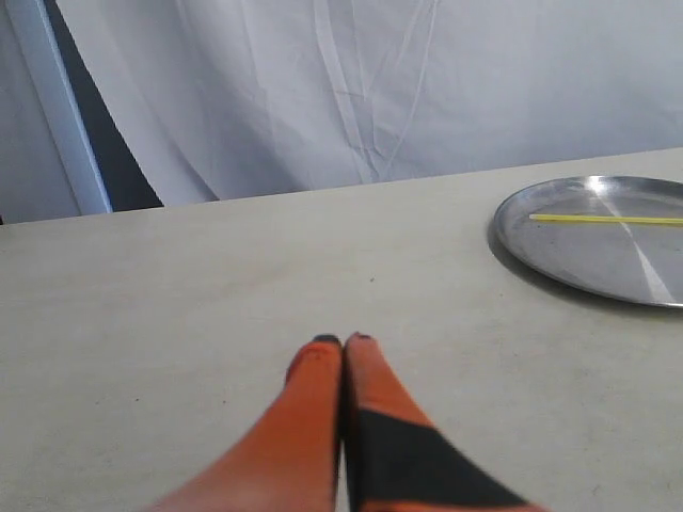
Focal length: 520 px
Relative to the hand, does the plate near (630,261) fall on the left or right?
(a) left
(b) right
b
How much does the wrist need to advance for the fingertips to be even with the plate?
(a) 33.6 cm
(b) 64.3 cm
a
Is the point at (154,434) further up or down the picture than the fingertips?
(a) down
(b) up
a
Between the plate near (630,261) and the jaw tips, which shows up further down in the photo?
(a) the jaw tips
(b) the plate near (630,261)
a
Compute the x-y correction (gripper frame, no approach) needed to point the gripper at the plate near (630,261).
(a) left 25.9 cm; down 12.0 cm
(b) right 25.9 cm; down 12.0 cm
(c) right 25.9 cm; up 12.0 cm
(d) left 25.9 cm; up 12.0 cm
b
